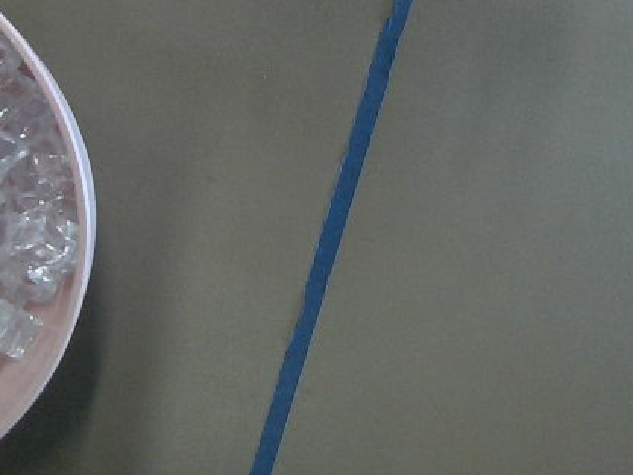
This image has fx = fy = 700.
Prompt: Tell me which of the surface at <37, 316> and the pink bowl near <87, 214> sits nearer to the lens.
Response: pink bowl near <87, 214>

Prompt: How far off is the surface at <240, 460> from whoever took this picture (inches)? Just the number.
Response: 13.7

Prompt: Give me the depth of the surface at <281, 81>. In inches, please. Just the number.
Response: 12.6

Prompt: Along the viewing direction, how far away is the surface at <151, 267> (inches)? Just the number.
Response: 13.0

